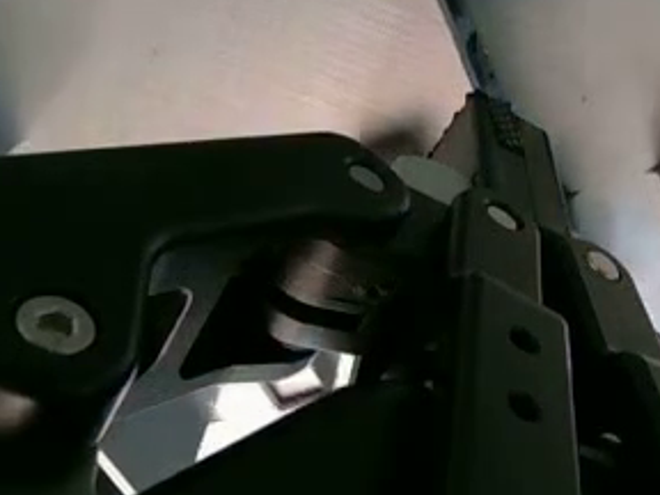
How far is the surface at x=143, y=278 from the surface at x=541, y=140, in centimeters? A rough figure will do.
About 9 centimeters
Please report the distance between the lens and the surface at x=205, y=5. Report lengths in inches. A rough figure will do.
About 8 inches
